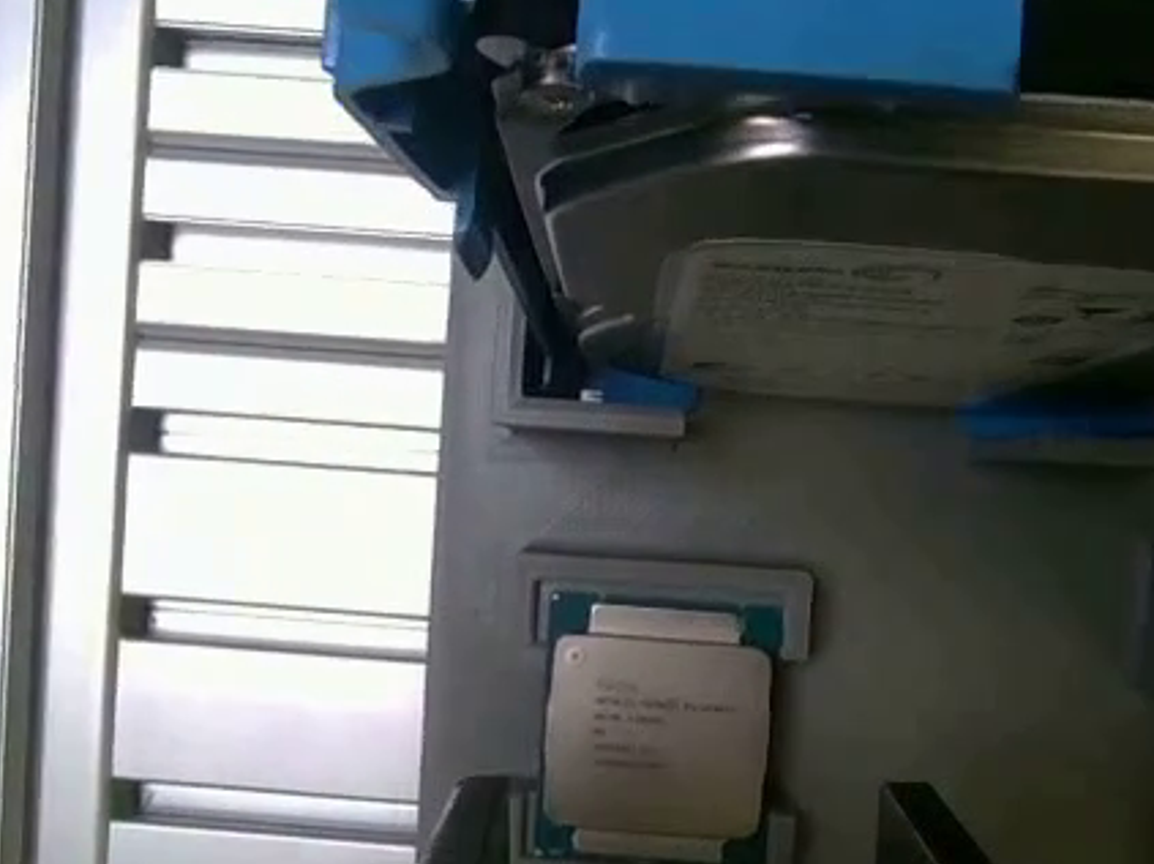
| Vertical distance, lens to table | 220 mm |
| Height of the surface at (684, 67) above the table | 158 mm |
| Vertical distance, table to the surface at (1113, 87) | 151 mm |
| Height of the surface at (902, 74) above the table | 158 mm |
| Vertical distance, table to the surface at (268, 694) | 0 mm |
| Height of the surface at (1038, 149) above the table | 147 mm |
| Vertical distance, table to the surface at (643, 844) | 16 mm |
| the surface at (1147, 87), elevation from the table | 151 mm |
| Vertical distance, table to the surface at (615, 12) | 158 mm |
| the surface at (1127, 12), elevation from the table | 151 mm |
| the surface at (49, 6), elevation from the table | 0 mm |
